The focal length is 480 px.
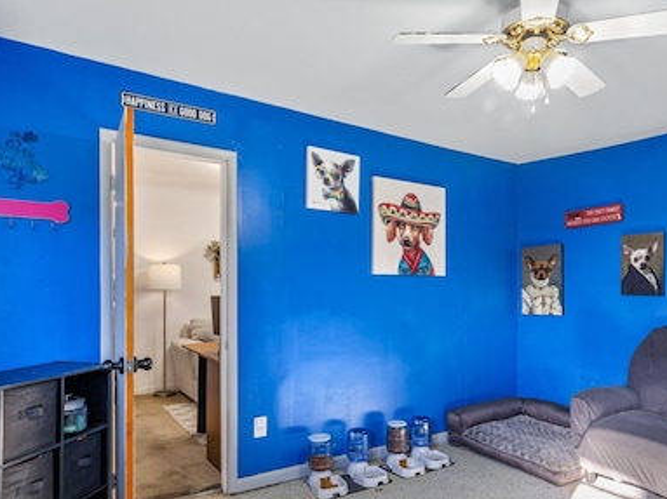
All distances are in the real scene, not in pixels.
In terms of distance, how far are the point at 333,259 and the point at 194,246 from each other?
3.38 meters

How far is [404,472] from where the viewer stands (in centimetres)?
313

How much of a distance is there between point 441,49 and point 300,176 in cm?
129

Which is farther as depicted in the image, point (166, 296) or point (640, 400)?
point (166, 296)

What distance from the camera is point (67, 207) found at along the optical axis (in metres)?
2.61

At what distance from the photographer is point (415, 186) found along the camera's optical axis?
12.6 feet

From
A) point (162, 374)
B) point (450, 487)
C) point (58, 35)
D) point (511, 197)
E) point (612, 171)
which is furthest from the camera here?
point (162, 374)

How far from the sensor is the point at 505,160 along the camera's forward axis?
14.6ft

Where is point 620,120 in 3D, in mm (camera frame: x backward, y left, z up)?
(-3214, -1985, 884)

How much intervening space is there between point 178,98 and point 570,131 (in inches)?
106

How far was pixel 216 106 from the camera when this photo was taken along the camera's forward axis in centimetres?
305

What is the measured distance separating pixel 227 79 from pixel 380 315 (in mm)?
1891

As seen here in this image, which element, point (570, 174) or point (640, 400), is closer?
point (640, 400)

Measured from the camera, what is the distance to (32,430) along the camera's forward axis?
2.04 m

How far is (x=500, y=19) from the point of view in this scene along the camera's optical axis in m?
2.13

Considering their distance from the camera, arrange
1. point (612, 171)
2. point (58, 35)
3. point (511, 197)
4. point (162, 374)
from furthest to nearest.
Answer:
point (162, 374) → point (511, 197) → point (612, 171) → point (58, 35)

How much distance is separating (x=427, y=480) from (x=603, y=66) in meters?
2.67

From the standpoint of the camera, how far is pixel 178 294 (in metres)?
6.23

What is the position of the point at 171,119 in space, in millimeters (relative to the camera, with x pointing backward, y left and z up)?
(-2924, 899, 728)

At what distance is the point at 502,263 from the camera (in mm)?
4367

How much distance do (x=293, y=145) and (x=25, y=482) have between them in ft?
7.53

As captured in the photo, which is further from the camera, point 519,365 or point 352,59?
point 519,365

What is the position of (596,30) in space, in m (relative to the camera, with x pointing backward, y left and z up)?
(-1.68, -0.93, 0.77)
